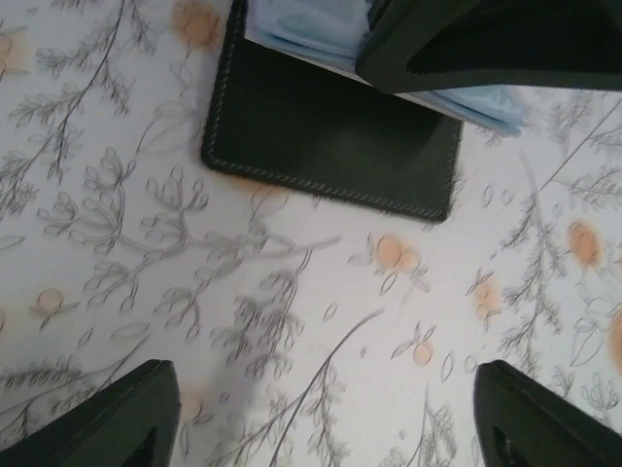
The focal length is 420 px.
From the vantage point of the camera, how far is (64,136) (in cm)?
14.3

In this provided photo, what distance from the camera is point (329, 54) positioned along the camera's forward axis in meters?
0.118

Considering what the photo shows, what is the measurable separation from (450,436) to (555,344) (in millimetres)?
67

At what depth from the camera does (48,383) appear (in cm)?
12.8

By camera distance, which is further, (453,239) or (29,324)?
(453,239)

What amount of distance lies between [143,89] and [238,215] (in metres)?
0.058

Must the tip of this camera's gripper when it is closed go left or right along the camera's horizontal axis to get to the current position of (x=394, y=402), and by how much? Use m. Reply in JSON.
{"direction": "right", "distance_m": 0.028}

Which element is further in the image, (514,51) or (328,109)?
(328,109)

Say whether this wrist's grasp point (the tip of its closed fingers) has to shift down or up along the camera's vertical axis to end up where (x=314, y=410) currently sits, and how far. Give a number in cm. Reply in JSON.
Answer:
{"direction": "down", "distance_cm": 2.8}

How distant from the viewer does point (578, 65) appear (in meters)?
0.093

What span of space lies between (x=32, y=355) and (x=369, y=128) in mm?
141

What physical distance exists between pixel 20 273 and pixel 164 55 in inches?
3.60

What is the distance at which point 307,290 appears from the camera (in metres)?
0.157

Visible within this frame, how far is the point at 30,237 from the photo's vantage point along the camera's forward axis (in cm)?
13.4

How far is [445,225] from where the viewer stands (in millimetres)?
181

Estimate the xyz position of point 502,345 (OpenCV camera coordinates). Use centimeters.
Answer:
(8.2, 4.8, 17.7)

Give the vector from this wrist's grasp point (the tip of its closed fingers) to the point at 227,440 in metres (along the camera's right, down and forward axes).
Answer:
(-0.031, 0.034, 0.044)

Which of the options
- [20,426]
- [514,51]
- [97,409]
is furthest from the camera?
[20,426]

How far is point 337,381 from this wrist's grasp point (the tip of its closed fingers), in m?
0.062

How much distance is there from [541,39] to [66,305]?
153 mm

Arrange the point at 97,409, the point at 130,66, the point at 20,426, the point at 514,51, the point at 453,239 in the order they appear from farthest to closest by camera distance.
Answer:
the point at 453,239 > the point at 130,66 > the point at 20,426 > the point at 514,51 > the point at 97,409

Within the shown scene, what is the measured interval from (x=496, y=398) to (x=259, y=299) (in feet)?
0.297

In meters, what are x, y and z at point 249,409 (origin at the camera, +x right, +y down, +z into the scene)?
(-0.021, 0.060, 0.143)

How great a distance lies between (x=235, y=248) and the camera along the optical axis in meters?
0.153

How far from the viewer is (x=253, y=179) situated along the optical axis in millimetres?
158

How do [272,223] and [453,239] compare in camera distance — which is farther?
[453,239]

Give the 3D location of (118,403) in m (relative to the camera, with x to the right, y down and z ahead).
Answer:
(-0.032, 0.029, 0.071)
